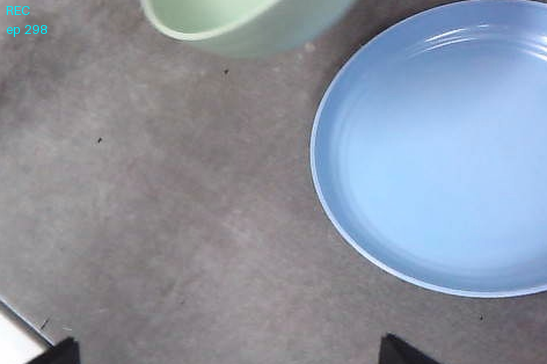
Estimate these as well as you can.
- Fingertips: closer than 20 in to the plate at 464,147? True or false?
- True.
